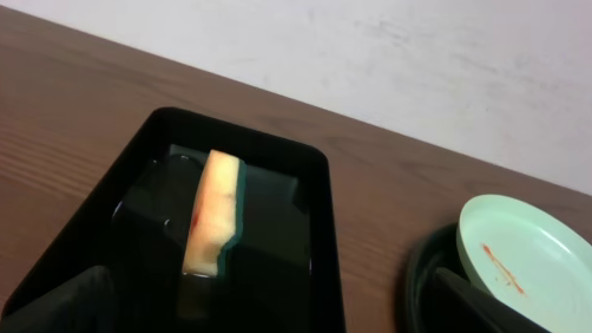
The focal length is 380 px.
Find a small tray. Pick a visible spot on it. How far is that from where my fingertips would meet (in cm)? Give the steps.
Where the fingertips would meet: at (265, 288), depth ≈ 9.5 cm
Small tray: at (116, 233), depth ≈ 29.9 cm
Forward = object depth - fingertip depth = 29.9 - 9.5 = 20.4 cm
Right of the fingertips ≈ -11.9 cm
Down from the fingertips ≈ 3.0 cm
Total distance = √(forward² + right² + down²) = √(20.4² + (-11.9)² + 3.0²) = 23.8 cm
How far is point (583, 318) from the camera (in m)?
0.349
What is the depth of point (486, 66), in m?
0.541
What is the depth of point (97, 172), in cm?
35.2
